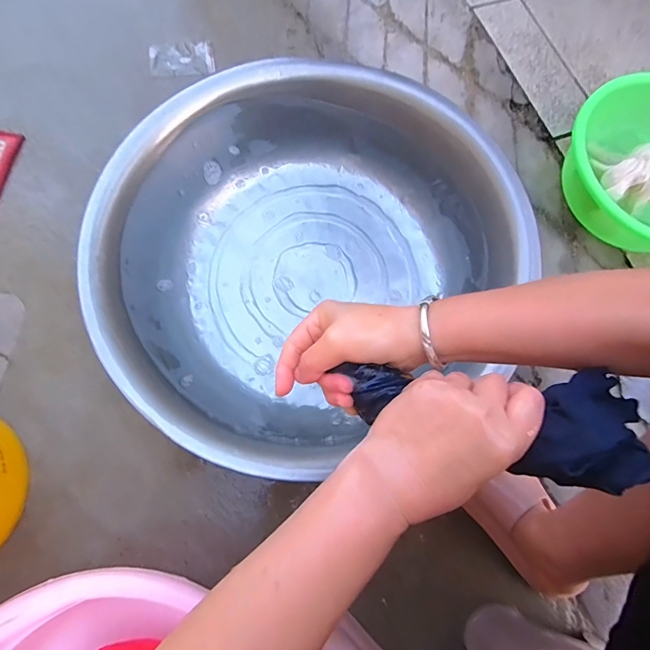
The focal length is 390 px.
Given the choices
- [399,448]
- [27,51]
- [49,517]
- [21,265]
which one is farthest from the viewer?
[27,51]

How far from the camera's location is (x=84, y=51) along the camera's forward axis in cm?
78.0

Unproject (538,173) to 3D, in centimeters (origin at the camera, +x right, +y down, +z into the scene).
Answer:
(36.4, -25.7, 66.2)

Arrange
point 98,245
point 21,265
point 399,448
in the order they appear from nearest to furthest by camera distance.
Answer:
point 399,448
point 98,245
point 21,265

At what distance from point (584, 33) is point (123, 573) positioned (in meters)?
1.14

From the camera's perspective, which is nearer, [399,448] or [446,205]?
[399,448]

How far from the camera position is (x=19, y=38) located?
2.638 feet

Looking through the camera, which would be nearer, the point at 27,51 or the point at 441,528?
the point at 441,528

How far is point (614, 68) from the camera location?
2.403ft

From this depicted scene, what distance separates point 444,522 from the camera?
55.0 centimetres

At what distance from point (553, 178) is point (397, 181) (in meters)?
0.27

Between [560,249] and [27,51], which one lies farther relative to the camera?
[27,51]

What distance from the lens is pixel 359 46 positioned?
76.9 centimetres

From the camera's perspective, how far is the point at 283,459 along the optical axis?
0.43 m

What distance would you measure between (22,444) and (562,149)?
958 millimetres

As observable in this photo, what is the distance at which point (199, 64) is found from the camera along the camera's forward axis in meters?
0.75

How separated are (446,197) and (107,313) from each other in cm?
49.5

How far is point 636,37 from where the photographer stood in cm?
76.9

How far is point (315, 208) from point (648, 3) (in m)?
0.84

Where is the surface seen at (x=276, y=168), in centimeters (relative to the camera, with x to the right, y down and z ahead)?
(-7.9, -25.2, 62.8)

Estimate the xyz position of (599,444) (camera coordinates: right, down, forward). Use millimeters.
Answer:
(158, 69, 225)

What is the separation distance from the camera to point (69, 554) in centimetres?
52.0

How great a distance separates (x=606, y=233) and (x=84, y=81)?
94.3cm
